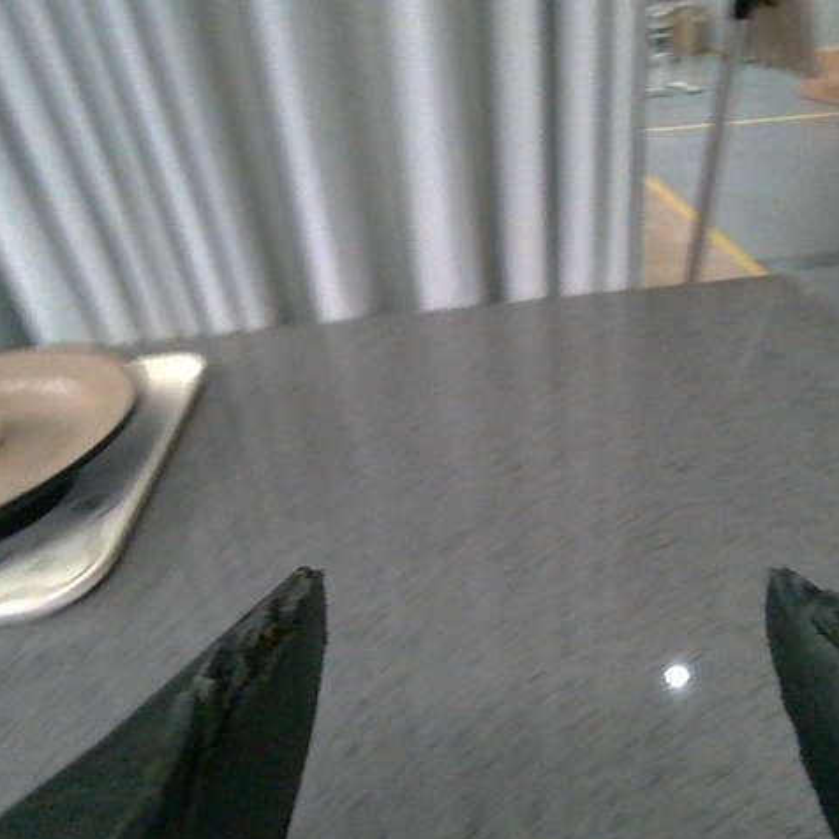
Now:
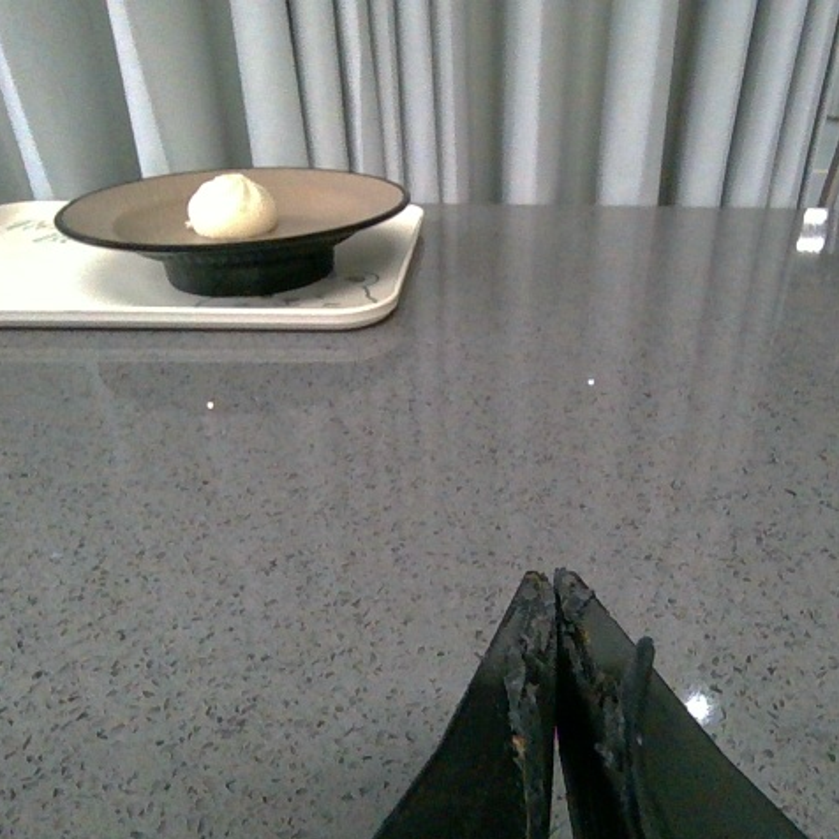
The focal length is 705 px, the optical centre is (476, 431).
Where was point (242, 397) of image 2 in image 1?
out of view
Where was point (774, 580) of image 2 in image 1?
out of view
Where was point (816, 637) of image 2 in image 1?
out of view
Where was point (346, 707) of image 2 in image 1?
out of view
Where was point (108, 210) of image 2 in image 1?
out of view
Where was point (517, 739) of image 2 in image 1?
on the gripper
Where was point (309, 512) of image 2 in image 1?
out of view
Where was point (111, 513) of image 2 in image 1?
out of view
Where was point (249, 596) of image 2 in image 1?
out of view
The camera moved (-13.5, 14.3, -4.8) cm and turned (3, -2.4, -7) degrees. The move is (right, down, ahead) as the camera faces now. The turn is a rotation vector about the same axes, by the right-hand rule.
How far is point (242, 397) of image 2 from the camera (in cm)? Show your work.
Match in image 1: out of view, so can't triangulate
Depth ~ 33.0 cm
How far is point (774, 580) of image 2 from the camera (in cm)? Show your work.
Match in image 1: out of view, so can't triangulate
Depth ~ 22.4 cm
